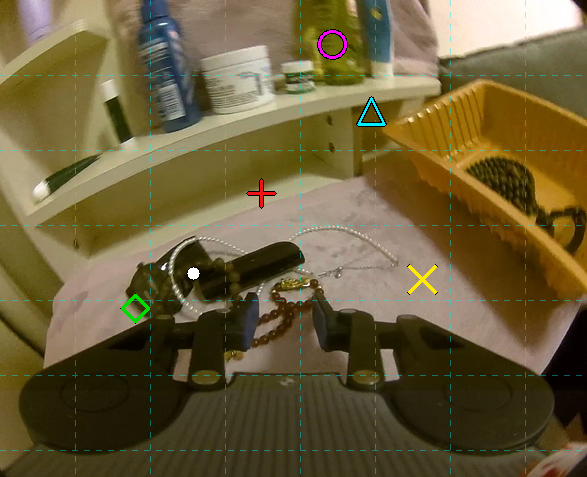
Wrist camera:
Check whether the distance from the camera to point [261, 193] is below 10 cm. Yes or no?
No

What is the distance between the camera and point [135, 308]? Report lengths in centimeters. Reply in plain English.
Point [135, 308] lies at roughly 18.9 cm from the camera.

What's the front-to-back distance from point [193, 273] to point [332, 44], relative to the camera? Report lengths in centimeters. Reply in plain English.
From the camera, point [332, 44] is more distant than point [193, 273] by 5.4 cm.

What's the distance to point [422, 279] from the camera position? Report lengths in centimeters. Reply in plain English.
The range from the camera to point [422, 279] is 17.3 cm.

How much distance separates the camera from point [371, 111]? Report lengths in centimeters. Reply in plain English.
The image puts point [371, 111] at a depth of 31.4 cm.

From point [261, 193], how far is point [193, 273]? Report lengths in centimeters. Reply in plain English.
Measured point to point, point [261, 193] and point [193, 273] are 14.7 cm apart.

